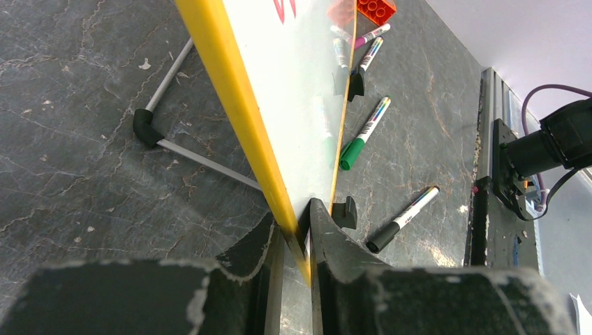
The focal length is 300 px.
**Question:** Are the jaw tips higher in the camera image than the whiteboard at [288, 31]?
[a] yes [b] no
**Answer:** [b] no

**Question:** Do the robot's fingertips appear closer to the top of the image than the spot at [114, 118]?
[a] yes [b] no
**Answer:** [b] no

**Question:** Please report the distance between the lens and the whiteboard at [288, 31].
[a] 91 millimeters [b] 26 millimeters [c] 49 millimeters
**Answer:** [a] 91 millimeters

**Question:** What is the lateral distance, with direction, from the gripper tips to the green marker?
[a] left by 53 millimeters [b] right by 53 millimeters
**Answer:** [b] right by 53 millimeters

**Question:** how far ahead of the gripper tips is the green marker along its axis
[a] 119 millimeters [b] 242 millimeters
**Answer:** [a] 119 millimeters

